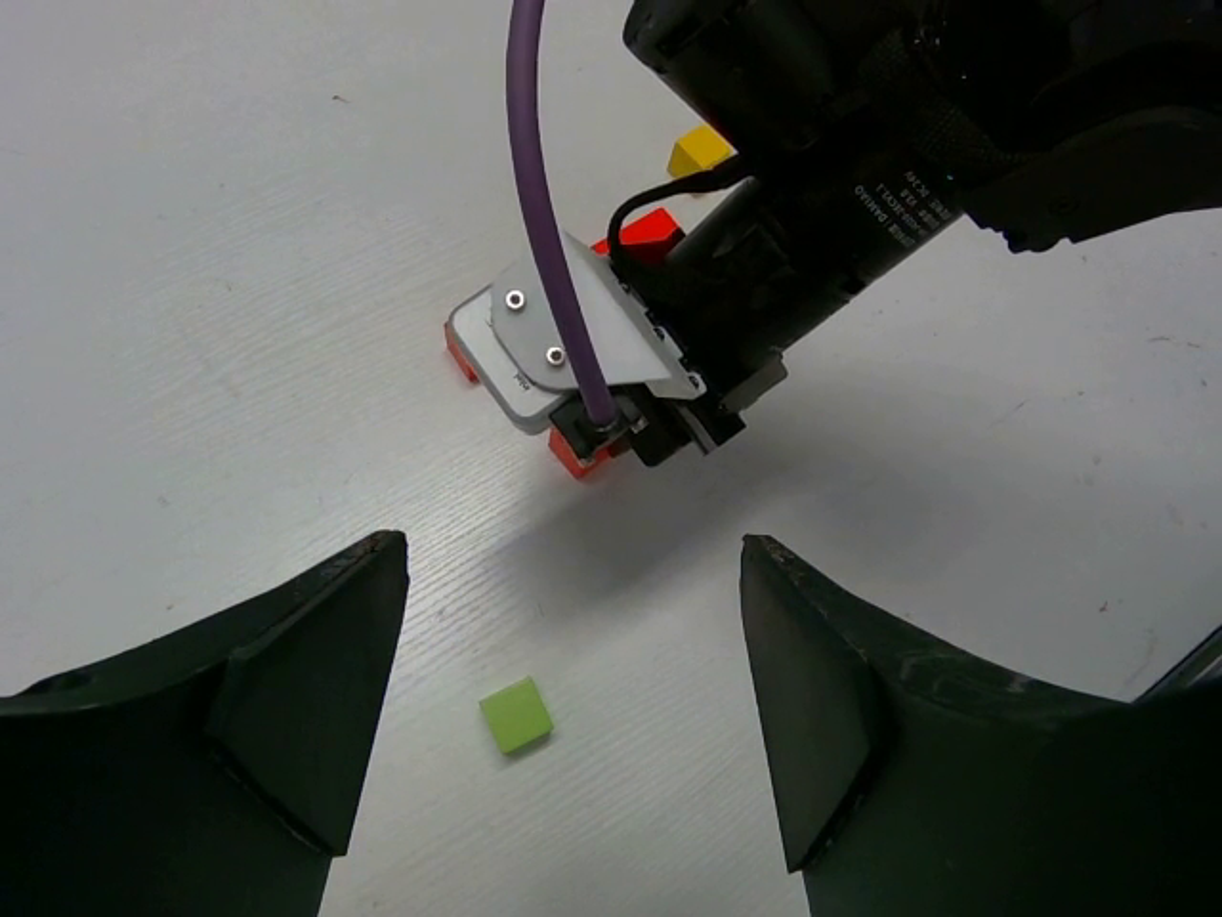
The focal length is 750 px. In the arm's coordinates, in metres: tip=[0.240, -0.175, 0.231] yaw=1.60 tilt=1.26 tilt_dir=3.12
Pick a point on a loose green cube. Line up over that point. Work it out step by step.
Loose green cube: pixel (512, 719)
Where the gripper would land: (517, 669)
Gap right in the image ≈ -0.002 m
Gap up in the image ≈ -0.024 m
Image right, in the arm's axes = (cos(yaw), sin(yaw)) = (cos(1.60), sin(1.60)) = (-0.029, 1.000)
Image up, in the arm's axes = (-sin(yaw), cos(yaw)) = (-1.000, -0.029)
Move = gap right · image right + gap up · image up = -0.002 · (-0.029, 1.000) + (-0.024) · (-1.000, -0.029) = (0.024, -0.001) m
New position = tip + move = (0.240, -0.175) + (0.024, -0.001) = (0.264, -0.176) m
Distance to move = √(0.024² + (-0.001)²) = 0.024 m
Lined up already (within 0.02 m)? 0.024 ≥ 0.02, so no
